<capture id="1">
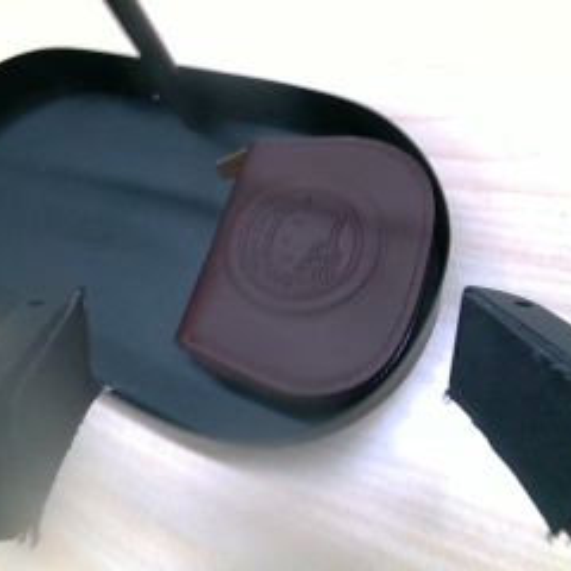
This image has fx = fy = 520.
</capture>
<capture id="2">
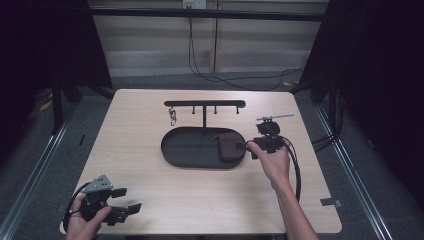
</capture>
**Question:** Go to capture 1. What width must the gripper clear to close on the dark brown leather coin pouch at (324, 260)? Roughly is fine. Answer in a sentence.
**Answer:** Width-wise, the dark brown leather coin pouch at (324, 260) comes in at 3 inches.

